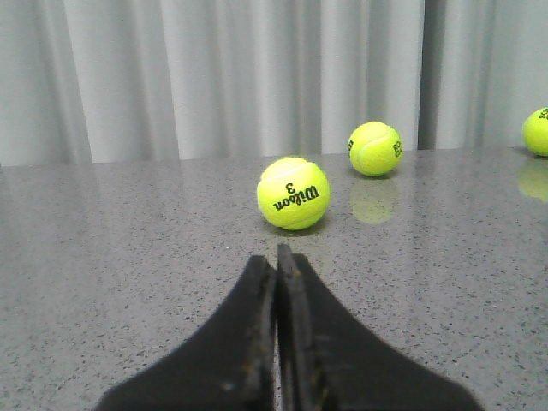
(1) Could you tell me whether the tennis ball @ (294, 192) would fit into a gap 5 inches wide? Format: JSON
Solution: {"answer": true}
